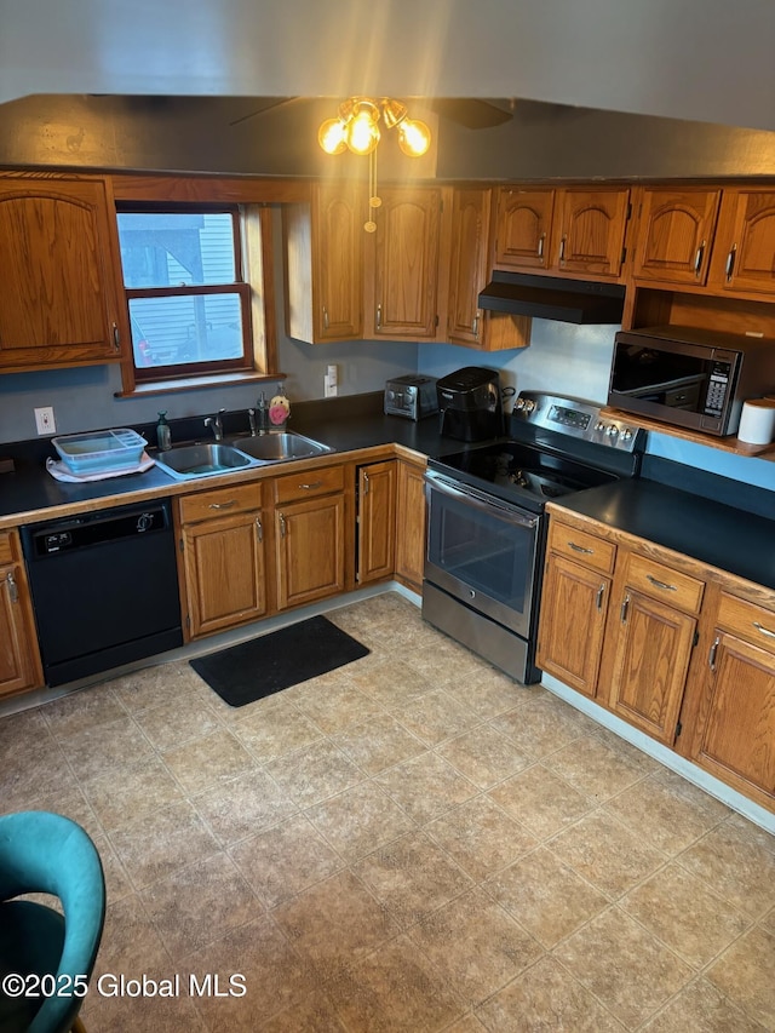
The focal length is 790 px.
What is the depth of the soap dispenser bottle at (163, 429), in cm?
361.7
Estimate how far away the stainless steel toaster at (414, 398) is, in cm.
423.4
